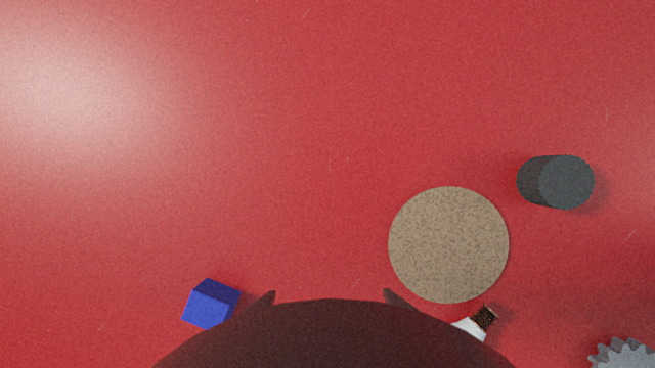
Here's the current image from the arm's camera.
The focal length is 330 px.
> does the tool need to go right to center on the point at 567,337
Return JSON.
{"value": true}
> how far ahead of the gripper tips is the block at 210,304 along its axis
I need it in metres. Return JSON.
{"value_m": 0.09}
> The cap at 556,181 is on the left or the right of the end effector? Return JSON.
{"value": "right"}
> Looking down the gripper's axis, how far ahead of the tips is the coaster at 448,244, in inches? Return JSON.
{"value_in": 4}
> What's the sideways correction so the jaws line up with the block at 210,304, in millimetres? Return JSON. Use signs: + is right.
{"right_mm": -89}
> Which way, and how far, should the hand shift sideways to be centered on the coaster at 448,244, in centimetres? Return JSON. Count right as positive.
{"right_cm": 10}
